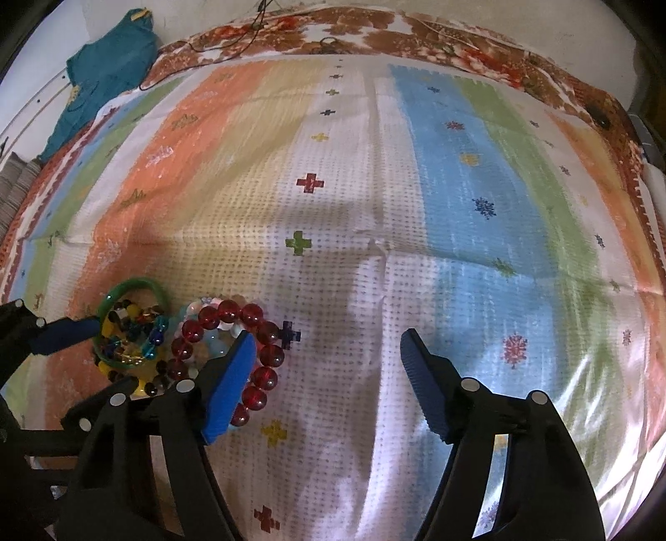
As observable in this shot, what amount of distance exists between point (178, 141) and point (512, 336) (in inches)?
14.37

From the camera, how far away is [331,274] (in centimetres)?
15.0

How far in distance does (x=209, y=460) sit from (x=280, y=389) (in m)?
0.066

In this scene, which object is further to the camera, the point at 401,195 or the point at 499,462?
the point at 401,195

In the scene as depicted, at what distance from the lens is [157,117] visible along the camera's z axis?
0.863 feet

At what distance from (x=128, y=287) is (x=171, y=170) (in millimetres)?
126

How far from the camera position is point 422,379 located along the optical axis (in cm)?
8.4

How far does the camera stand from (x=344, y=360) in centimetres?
12.9

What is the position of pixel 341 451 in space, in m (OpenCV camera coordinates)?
(0.005, 0.091, 0.107)

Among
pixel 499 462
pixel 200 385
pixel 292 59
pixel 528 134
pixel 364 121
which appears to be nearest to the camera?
pixel 200 385

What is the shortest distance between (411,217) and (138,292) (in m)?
0.210

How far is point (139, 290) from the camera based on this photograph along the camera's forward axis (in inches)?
6.11

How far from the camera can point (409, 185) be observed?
7.15 inches

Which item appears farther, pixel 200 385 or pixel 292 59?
pixel 292 59

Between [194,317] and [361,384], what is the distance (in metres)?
0.102

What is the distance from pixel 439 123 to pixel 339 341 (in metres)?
0.248

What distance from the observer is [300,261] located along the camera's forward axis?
6.09 inches

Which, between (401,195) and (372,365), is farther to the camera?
(401,195)

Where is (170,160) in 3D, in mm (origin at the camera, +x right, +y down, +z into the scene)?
(-173, -119, 214)

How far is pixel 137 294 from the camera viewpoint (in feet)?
0.503

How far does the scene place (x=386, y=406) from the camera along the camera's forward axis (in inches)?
4.64

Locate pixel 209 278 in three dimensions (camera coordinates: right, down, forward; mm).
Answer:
(-80, 4, 153)

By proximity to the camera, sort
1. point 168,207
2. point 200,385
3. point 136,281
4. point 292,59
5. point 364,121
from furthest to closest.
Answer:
1. point 292,59
2. point 364,121
3. point 168,207
4. point 136,281
5. point 200,385
